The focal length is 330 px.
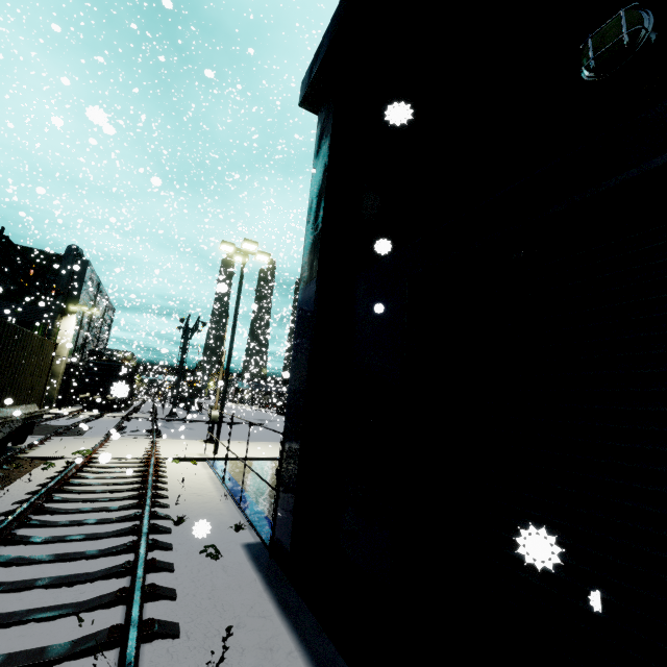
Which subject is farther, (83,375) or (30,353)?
(83,375)

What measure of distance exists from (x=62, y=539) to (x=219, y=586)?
301 cm

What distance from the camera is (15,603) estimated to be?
402 cm

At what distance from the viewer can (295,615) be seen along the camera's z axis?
14.3 ft

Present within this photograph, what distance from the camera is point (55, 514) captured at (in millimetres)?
6770

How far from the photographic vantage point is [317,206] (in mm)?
6957

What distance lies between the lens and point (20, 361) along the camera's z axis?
1043cm

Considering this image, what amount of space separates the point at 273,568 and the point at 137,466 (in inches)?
320

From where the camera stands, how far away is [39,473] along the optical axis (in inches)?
386

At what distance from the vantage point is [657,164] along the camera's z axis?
2.32 metres

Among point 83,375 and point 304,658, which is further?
point 83,375

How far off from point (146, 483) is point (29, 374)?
251 inches

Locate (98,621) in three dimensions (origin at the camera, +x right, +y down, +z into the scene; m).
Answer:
(-2.65, 3.25, 3.77)

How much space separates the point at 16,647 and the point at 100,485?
6.51 meters

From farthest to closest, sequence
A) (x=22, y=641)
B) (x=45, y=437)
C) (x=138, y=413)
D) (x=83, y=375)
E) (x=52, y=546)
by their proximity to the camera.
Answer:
(x=83, y=375) > (x=138, y=413) > (x=45, y=437) > (x=52, y=546) > (x=22, y=641)

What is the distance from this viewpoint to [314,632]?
407cm

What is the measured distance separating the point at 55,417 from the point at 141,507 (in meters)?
23.7

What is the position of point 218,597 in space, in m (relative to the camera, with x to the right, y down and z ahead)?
(-1.58, 3.64, 4.59)

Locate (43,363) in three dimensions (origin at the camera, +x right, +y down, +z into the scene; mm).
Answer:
(-10927, 1118, 12555)

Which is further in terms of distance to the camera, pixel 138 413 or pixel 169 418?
pixel 138 413

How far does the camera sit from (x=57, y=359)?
31844mm

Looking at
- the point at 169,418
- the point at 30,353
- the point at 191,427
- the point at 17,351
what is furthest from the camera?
the point at 169,418

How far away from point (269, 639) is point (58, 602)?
8.61 feet
